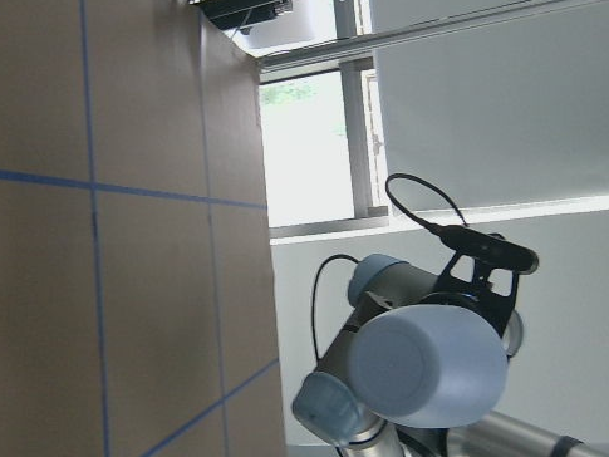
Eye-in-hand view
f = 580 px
<question>Could you check if the point at x=92, y=78 is closer to the camera than 160 cm? Write 1 for yes and 0 for no.</question>
<answer>1</answer>
<question>In the actual world, the point at x=93, y=342 is how far from the point at x=92, y=78 (centimeters)? Reply in plain English.</question>
<answer>approx 37.1 cm</answer>
<question>Checking: how far is the point at x=206, y=273 from my camera right now (centimeters)? Reply in plain English.</question>
<answer>It's 116.5 cm away.</answer>
<question>What's the distance from my viewpoint to the point at x=190, y=167 (centimeters)? Reply in plain English.</question>
<answer>Looks like 113.3 cm.</answer>
<question>Straight-line distance, the point at x=241, y=421 to the point at x=180, y=290 (centimeters)? Reply in plain English.</question>
<answer>It comes to 40.1 cm.</answer>
<question>Which is farther away in this picture, the point at x=180, y=290 or the point at x=241, y=176? Reply in plain English.</question>
<answer>Farther: the point at x=241, y=176</answer>
<question>Could you tell me how far apart the point at x=206, y=273 and the point at x=190, y=167 really are (centimeters)? Reply in plain English.</question>
<answer>They're about 21.4 cm apart.</answer>
<question>the point at x=241, y=421 vs the point at x=93, y=342, which is further away
Reply in plain English.</question>
<answer>It's the point at x=241, y=421.</answer>
